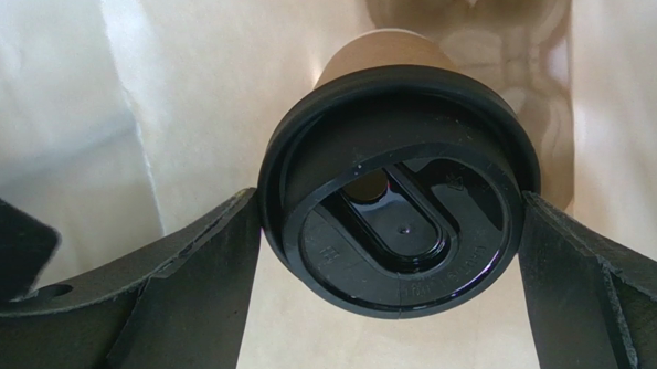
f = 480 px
Determine the physical width of the black lid @ column 399, row 170. [metres]
0.074 metres.
From where this photo was taken, how far away is the black lid @ column 399, row 170? [metres]
0.123 metres.
